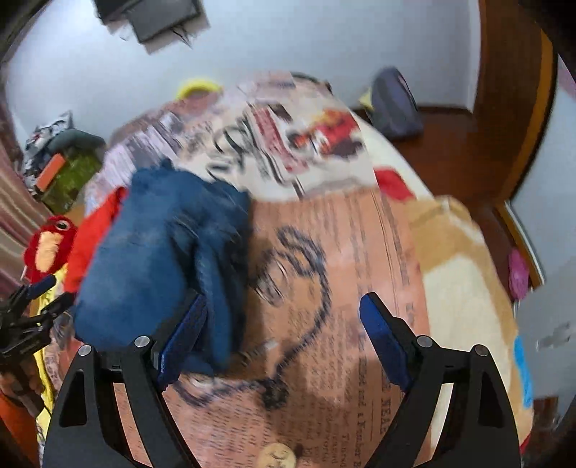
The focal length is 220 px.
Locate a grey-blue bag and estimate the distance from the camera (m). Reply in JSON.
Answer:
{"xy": [394, 102], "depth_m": 0.986}

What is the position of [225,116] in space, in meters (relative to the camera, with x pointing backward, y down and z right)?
(-0.479, -0.302, -0.138)

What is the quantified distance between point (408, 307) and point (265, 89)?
0.59 meters

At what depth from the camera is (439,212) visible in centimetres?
24.5

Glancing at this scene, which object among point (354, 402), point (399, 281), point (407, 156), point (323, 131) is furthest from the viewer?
point (407, 156)

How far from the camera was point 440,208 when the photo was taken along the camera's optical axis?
25.0cm

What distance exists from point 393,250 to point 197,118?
62.7cm

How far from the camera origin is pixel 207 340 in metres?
0.17

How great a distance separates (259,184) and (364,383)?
0.969 ft

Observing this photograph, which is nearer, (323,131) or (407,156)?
(323,131)

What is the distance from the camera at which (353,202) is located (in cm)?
28.7

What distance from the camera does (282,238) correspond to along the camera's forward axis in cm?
27.9

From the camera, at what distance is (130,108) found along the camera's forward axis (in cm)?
106.5

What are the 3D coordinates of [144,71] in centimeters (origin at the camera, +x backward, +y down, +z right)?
(-88.4, -103.3, -84.5)

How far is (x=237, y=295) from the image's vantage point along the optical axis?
21.5cm

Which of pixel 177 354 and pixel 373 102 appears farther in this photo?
pixel 373 102

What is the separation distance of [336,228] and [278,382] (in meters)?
0.19

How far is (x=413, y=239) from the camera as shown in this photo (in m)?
0.23
